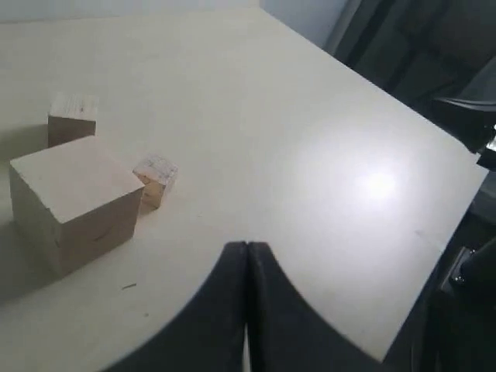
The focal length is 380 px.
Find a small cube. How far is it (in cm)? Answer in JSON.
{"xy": [156, 170], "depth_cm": 42.0}
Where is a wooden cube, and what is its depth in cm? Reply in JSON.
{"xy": [76, 199], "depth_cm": 31.3}
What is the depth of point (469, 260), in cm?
47.1
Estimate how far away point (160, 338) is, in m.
0.067
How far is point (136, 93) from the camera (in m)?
0.580
